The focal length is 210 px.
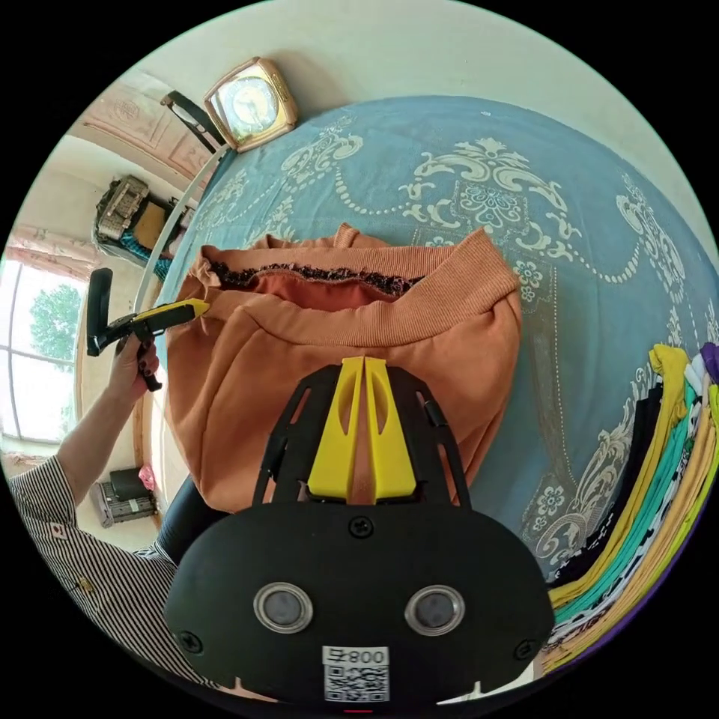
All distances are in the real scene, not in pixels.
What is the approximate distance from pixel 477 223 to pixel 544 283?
0.134m

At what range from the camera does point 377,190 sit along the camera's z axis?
1.047 feet

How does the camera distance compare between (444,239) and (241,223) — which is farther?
(241,223)

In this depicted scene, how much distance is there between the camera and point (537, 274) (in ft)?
0.707

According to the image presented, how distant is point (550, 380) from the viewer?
0.200 m

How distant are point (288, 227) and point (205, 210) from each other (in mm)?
688

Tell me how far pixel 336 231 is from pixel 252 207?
0.372m

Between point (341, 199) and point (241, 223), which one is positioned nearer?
point (341, 199)

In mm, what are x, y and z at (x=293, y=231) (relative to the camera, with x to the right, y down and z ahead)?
(-146, -282, 381)

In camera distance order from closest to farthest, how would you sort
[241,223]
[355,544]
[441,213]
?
[355,544] → [441,213] → [241,223]

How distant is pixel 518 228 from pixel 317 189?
42.0 centimetres

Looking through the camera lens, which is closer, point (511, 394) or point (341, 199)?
point (511, 394)

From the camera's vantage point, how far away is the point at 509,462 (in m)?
0.207

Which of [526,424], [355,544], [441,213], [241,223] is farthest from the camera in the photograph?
[241,223]

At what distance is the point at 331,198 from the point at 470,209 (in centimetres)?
27.7

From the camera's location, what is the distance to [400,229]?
29.5 centimetres

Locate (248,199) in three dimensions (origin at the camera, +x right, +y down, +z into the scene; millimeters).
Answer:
(-366, -528, 490)

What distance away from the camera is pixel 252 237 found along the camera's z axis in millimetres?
436

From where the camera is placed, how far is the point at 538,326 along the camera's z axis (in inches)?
8.34

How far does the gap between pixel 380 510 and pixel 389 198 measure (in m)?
0.430

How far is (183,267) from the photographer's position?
1.924ft

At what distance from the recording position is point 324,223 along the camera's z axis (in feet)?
1.160

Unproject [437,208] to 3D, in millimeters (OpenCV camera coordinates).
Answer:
(122, -255, 276)
